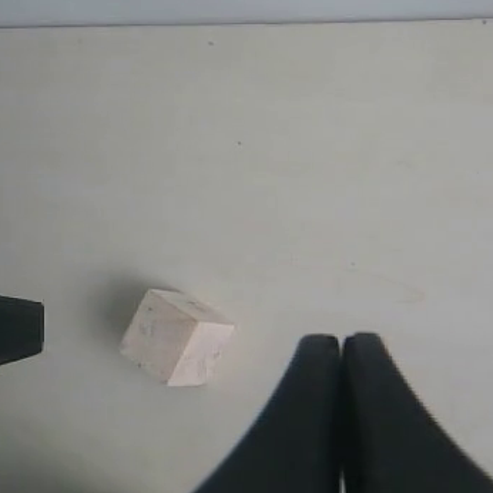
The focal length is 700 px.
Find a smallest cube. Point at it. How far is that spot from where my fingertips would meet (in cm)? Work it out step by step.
Where the fingertips would meet: at (341, 389), depth ≈ 12.0 cm
Smallest cube: at (174, 339), depth ≈ 37.8 cm
Ahead = object depth − fingertip depth = 37.8 − 12.0 = 25.8 cm
Right of the fingertips ≈ -8.6 cm
Down from the fingertips ≈ 4.6 cm
Straight-line distance = √(ahead² + right² + down²) = √(25.8² + (-8.6)² + 4.6²) = 27.6 cm
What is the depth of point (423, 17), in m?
0.41
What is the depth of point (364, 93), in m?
0.41
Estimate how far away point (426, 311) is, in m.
0.36
